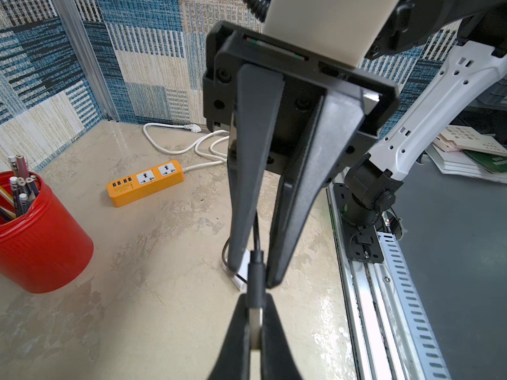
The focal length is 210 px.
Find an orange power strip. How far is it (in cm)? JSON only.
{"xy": [139, 185], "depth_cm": 47.1}
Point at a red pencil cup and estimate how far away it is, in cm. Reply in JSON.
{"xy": [38, 248], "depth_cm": 29.3}
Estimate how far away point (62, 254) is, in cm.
32.4
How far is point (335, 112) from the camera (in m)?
0.086
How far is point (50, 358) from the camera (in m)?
0.286
